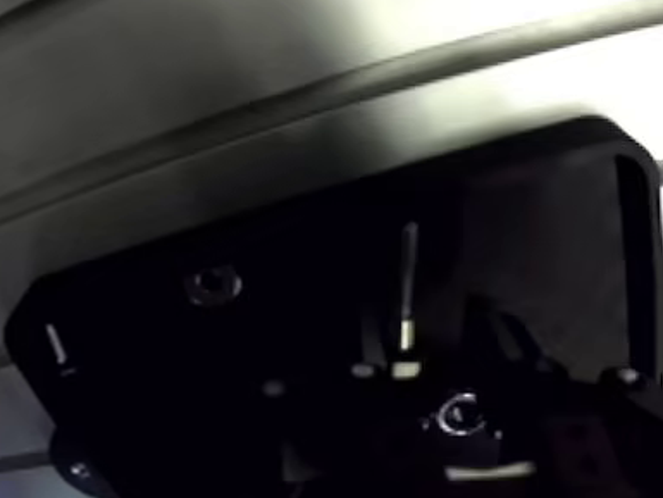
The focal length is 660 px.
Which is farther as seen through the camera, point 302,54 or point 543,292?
point 543,292

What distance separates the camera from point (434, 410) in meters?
0.204

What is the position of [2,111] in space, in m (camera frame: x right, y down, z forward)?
(-0.095, -0.040, 0.171)

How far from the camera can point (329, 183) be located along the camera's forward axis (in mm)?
186

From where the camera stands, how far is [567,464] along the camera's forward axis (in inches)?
3.90

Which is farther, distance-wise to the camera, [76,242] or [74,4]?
[76,242]

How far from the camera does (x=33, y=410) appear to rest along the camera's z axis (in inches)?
8.91

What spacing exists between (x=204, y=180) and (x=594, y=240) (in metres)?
0.117

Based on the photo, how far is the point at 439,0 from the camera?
16.1cm

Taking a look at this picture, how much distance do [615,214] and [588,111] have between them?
33mm

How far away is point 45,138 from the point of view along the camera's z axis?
0.176 metres

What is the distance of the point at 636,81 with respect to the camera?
0.563 feet

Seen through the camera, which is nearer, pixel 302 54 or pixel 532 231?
pixel 302 54

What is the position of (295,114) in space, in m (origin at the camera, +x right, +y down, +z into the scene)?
(-0.010, -0.037, 0.178)

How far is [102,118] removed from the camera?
0.174m

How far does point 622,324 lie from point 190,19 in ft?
0.536

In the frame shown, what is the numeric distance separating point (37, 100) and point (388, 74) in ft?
0.324

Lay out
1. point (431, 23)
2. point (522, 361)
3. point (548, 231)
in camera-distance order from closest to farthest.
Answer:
point (522, 361)
point (431, 23)
point (548, 231)

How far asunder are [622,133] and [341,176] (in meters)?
0.079

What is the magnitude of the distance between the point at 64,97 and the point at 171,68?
32 millimetres

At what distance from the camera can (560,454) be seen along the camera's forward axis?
0.102m

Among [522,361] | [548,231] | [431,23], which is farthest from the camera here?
[548,231]

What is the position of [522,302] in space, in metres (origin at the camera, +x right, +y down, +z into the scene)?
(0.059, 0.016, 0.200)
